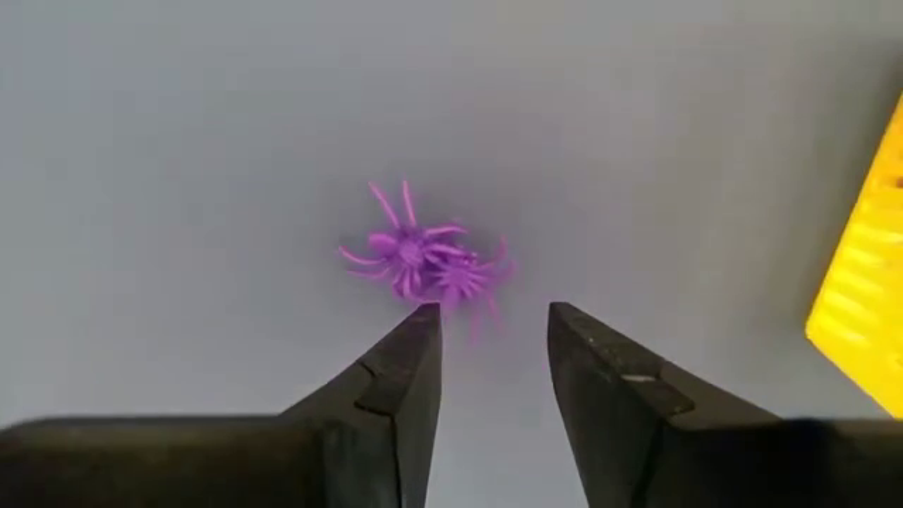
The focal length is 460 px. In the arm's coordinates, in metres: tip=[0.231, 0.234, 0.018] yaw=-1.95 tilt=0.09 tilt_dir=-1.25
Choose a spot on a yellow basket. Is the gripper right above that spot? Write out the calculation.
Yellow basket: at (862, 275)
Where the gripper would land: (481, 299)
Offset right in the image ≈ 0.106 m
Offset up in the image ≈ 0.008 m
Image right, in the arm's axes = (cos(yaw), sin(yaw)) = (cos(-1.95), sin(-1.95)) = (-0.370, -0.929)
Image up, in the arm's axes = (-sin(yaw), cos(yaw)) = (0.929, -0.370)
Move = offset right · image right + offset up · image up = 0.106 · (-0.370, -0.929) + 0.008 · (0.929, -0.370) = (-0.032, -0.101) m
Target = tip + move = (0.231, 0.234) + (-0.032, -0.101) = (0.199, 0.133) m
Distance to move = √((-0.032)² + (-0.101)²) = 0.106 m
Lined up (within 0.02 m)? 0.106 ≥ 0.02, so no
